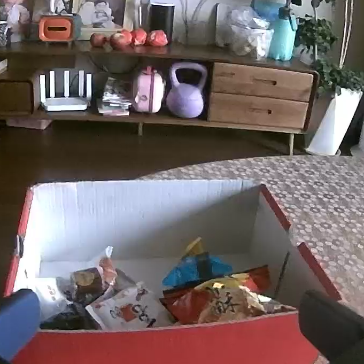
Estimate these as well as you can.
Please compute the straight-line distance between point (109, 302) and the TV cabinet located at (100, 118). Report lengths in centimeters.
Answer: 161.7 centimetres
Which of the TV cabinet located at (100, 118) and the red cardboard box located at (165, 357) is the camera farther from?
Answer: the TV cabinet
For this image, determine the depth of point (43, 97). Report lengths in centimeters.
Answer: 191.2 centimetres
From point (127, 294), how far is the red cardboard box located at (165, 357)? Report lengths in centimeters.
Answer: 10.1 centimetres
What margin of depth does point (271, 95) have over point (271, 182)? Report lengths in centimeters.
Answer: 114.6 centimetres
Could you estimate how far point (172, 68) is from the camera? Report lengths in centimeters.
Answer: 185.7 centimetres
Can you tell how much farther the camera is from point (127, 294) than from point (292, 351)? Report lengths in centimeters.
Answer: 5.2 centimetres
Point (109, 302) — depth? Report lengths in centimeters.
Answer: 36.7 centimetres
